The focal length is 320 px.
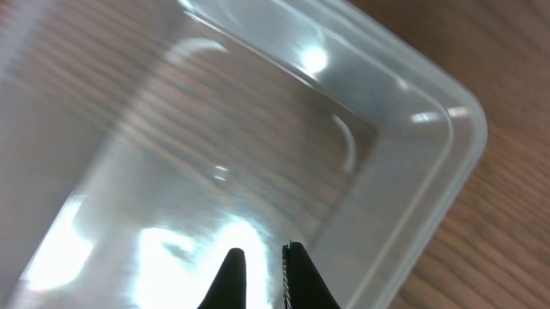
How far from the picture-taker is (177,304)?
0.22 m

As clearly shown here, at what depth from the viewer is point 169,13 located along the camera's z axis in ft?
0.69

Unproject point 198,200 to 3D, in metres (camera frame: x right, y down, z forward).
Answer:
(-0.053, 0.032, 0.218)

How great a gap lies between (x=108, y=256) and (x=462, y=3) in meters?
0.30

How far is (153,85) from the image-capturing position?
214 mm

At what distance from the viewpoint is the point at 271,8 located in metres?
0.21

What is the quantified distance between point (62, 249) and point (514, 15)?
0.35m

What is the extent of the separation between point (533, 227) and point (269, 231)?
0.608 ft

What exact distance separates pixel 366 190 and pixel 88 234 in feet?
0.64

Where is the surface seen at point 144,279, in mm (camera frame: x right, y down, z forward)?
(-91, 87, 221)

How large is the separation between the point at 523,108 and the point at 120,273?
11.91 inches

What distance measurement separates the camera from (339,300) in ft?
0.73

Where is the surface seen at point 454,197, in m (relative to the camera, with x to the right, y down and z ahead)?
(0.125, 0.030, 0.217)

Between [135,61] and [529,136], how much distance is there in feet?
0.91

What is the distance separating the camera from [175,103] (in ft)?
0.70

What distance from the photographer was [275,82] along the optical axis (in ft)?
0.70

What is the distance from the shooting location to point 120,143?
21.6cm

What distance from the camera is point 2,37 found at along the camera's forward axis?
0.697 ft
